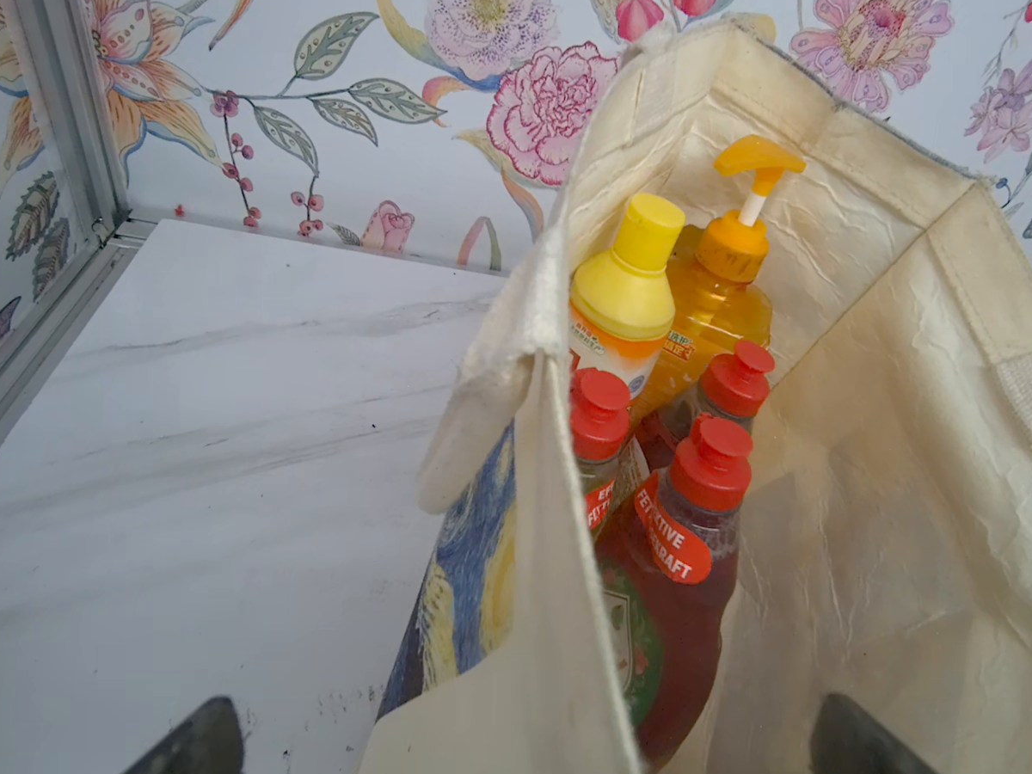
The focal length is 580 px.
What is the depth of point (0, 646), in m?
0.300
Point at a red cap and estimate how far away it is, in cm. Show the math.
Location: (713, 456)
Edge pixels: (699, 506), (728, 421)
Size in pixels = √((728 − 699)² + (506 − 421)²) = 90 px
Real size ≈ 3.2 cm
Depth = focal length × real size / size in pixels = 580 × 3.2 / 90 = 20.6 cm
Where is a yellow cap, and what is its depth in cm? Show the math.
Location: (650, 227)
Edge pixels: (632, 266), (663, 198)
Size in pixels = √((663 − 632)² + (266 − 198)²) = 75 px
Real size ≈ 3.3 cm
Depth = focal length × real size / size in pixels = 580 × 3.3 / 75 = 25.5 cm
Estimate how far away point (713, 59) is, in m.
0.280
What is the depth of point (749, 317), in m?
0.323
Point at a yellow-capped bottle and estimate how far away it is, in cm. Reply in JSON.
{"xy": [621, 305], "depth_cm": 27.5}
